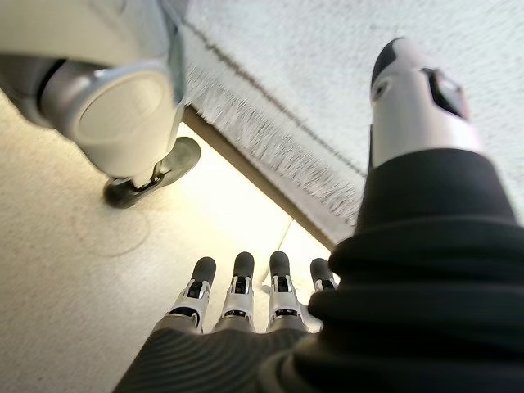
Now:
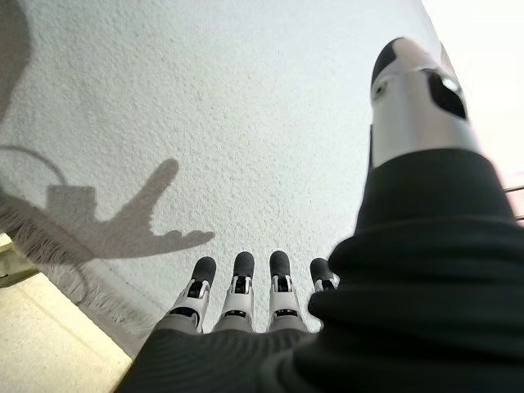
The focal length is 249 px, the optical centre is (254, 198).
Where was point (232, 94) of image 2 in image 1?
out of view
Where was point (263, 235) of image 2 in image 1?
[497, 39]
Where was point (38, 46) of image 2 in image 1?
out of view
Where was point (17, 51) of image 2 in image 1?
out of view
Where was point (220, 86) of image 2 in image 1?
out of view
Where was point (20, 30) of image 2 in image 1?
out of view
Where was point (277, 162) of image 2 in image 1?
out of view
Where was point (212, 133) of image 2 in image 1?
out of view
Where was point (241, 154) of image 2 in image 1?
out of view
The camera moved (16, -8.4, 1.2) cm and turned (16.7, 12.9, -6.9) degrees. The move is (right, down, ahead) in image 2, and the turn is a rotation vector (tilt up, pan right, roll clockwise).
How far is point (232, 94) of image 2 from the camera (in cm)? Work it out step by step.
Match in image 1: out of view, so can't triangulate
Depth ~ 26.2 cm
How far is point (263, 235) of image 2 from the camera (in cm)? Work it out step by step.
Match in image 1: (497, 39)
Lens distortion: small
With the camera's turn undone = (497, 39) rotated by (-16.7, -12.9, 6.9) degrees = (398, 162)
Parallax in x = 398 - 263 = 135 px
Pixels from centre = 398 - 254 = 144 px
Depth = (focal length * move right - pixels from centre * move ahead) / parallax = (249 * 16 - 144 * 1.2) / 135 = (3984 - 172.8) / 135 = 3811.2 / 135 = 28.2 cm
